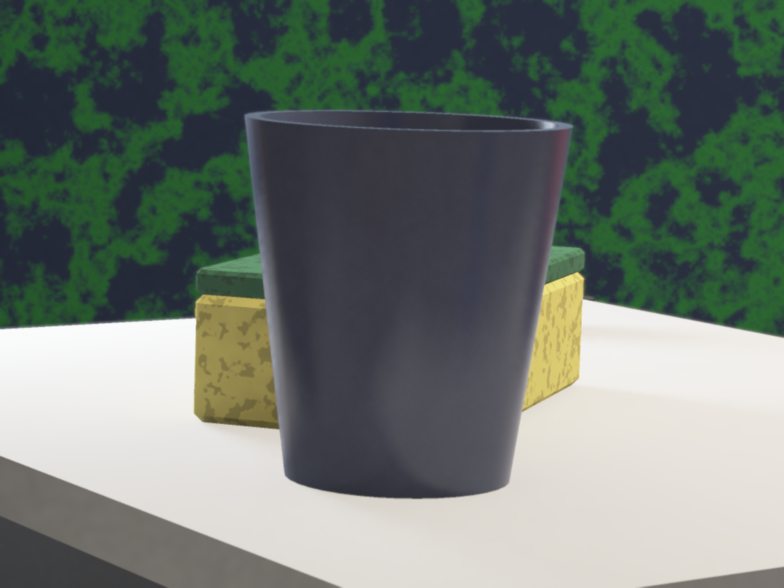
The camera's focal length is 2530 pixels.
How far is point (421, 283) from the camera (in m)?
0.510
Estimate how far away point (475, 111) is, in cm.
435.8
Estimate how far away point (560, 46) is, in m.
4.308
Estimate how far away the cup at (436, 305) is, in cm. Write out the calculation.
Physical size ≈ 5.8 cm
Edge pixels: (265, 300), (539, 309)
Size in the image = √((539 − 265)² + (309 − 300)²) = 274 px
Distance = focal length × physical size ÷ size in the image = 2530 × 5.8 ÷ 274 = 53.6 cm
